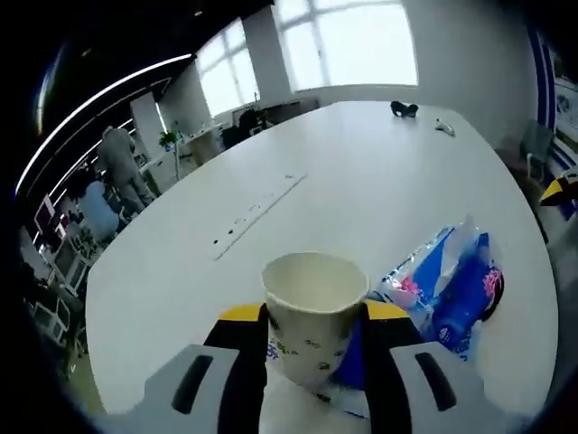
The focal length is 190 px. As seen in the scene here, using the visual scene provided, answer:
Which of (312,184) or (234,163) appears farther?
(234,163)

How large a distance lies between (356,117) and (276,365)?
42.06 inches

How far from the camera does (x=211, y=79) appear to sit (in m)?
2.72

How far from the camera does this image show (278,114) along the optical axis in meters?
2.33

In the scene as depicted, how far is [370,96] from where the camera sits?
1811 mm

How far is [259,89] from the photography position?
245.7cm

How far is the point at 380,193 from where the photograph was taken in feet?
1.10

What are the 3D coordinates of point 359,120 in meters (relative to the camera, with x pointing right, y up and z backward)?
(0.255, 0.495, -0.808)

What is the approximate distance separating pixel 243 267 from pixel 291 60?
290.3 centimetres

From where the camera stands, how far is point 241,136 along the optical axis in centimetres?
224.9

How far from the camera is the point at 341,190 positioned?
0.36m

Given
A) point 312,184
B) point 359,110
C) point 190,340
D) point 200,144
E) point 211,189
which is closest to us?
point 190,340

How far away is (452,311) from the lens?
130 millimetres

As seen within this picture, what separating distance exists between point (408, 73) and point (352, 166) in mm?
2010

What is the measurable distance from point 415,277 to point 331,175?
30.4 cm

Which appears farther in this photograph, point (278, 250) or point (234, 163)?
point (234, 163)

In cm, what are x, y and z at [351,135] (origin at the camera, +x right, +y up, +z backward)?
(16.2, 32.0, -63.3)

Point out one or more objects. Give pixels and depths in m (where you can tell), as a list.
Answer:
- long slot strip (257,215): 0.357 m
- white table (361,172): 0.407 m
- white paper cup (313,310)
- black cable coil (496,287)
